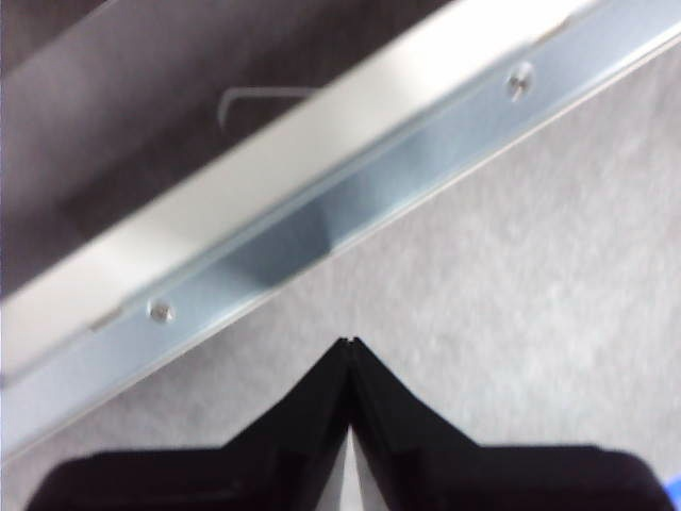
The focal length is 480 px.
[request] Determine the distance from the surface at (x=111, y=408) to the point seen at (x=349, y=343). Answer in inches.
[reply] approx. 5.5 in
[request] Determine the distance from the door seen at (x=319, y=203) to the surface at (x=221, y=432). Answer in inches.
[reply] approx. 5.3 in
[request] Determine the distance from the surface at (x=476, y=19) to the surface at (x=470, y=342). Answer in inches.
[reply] approx. 5.3 in
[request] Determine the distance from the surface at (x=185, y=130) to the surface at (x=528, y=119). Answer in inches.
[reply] approx. 4.6 in
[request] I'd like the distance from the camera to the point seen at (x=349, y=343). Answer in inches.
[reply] approx. 5.0 in
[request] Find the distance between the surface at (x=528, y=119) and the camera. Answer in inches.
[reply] approx. 5.4 in
